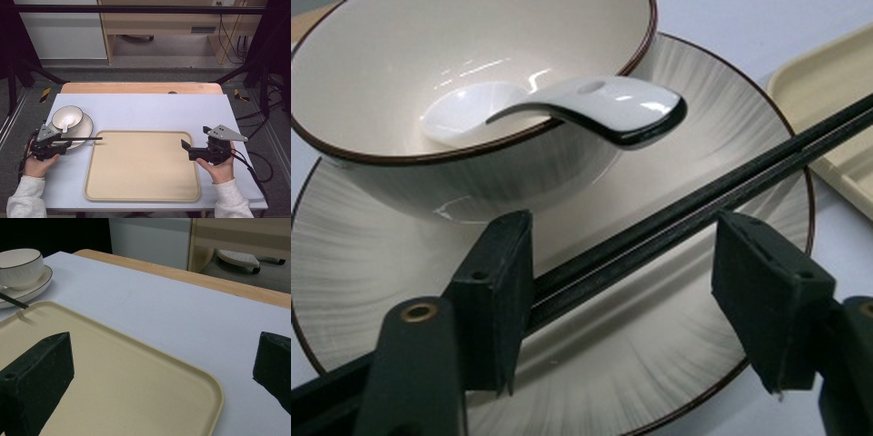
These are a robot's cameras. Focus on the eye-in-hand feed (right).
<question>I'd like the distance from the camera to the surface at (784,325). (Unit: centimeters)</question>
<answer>About 6.6cm</answer>
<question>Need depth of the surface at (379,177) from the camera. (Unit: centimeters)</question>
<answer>About 9.7cm</answer>
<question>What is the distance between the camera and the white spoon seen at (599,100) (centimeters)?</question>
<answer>About 7.8cm</answer>
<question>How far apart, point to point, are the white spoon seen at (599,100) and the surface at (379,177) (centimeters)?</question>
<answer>About 5.8cm</answer>
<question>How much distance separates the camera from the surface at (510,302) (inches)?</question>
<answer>About 2.8in</answer>
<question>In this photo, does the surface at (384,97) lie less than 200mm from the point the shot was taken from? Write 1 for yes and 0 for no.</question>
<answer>1</answer>
